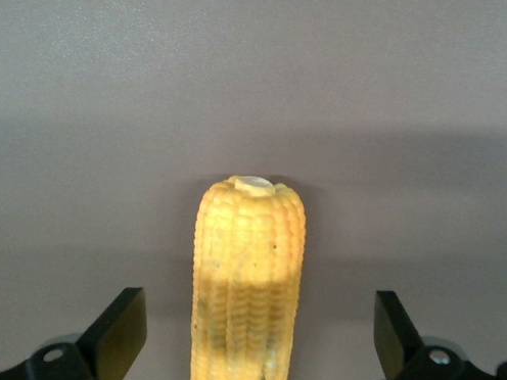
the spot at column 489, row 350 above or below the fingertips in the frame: below
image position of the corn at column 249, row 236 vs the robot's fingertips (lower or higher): higher
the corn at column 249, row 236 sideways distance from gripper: left: 0.5 cm
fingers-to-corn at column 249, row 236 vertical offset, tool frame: up: 2.8 cm
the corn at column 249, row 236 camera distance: 15.9 cm
